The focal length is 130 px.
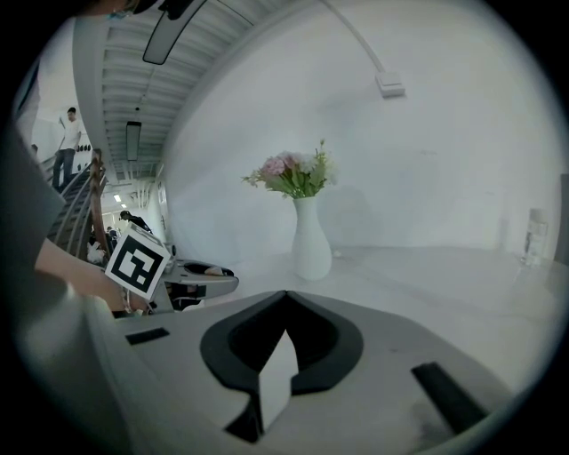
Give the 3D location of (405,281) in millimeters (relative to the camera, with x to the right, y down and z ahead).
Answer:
(273, 128, 229)

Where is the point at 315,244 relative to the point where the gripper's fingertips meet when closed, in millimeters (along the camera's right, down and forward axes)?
(75, -7, 191)

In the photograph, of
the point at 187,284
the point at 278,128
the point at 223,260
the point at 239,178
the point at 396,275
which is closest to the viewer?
the point at 187,284

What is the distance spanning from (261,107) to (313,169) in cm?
62.6

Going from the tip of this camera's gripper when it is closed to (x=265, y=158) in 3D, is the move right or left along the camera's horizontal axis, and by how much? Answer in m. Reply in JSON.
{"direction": "left", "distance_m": 0.093}

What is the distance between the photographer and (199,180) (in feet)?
3.47

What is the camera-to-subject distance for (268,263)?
473 mm

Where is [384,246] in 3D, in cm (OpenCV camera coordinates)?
(35.7, 7.9, 41.5)

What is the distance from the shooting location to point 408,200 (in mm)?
346

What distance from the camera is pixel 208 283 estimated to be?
0.569 feet

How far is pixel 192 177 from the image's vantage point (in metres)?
1.14

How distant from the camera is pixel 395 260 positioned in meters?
0.32

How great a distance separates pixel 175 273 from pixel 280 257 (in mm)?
382

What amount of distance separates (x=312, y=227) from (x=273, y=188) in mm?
126

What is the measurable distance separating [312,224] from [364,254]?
0.24 m

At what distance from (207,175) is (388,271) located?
1.24 metres

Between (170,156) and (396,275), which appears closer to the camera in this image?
(396,275)

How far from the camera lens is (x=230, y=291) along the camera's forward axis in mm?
201

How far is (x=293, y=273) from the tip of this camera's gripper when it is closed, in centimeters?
28.0

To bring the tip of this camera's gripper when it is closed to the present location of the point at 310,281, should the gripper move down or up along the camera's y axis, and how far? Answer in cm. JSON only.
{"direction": "down", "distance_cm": 8.7}

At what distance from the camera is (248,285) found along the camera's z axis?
1.119ft

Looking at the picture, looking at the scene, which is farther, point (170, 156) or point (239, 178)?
point (170, 156)

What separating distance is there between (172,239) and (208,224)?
1902 mm

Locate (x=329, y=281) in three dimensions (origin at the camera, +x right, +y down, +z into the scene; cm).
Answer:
(10.8, 13.8, 30.5)

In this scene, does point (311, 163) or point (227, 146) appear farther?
point (227, 146)

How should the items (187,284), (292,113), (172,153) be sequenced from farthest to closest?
(172,153)
(292,113)
(187,284)

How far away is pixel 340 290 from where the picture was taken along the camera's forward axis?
26.3cm
